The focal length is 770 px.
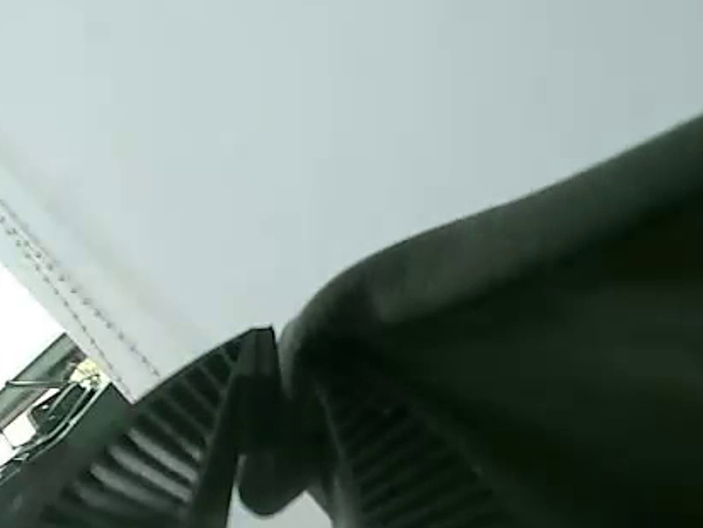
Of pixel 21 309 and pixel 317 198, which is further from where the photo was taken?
pixel 21 309

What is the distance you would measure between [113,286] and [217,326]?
0.11 meters

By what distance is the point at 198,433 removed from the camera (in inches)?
4.14

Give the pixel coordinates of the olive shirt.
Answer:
(634, 317)

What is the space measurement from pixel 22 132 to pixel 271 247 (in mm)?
257

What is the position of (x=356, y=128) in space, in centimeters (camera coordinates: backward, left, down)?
(-69.5, -0.5, -12.3)

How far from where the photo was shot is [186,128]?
701 millimetres

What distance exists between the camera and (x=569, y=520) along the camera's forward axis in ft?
0.30

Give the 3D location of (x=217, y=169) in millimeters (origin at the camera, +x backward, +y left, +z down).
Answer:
(-708, 125, -88)

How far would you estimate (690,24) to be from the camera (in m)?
0.67

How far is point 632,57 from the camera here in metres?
0.67

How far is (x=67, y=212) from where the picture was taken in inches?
28.45

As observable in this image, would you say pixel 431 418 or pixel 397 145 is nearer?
pixel 431 418

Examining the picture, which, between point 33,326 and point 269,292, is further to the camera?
point 33,326

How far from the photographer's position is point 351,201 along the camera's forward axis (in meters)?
0.71

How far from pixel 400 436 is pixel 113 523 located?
3.8 cm

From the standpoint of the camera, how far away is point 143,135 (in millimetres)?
705

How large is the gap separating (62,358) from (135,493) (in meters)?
1.28
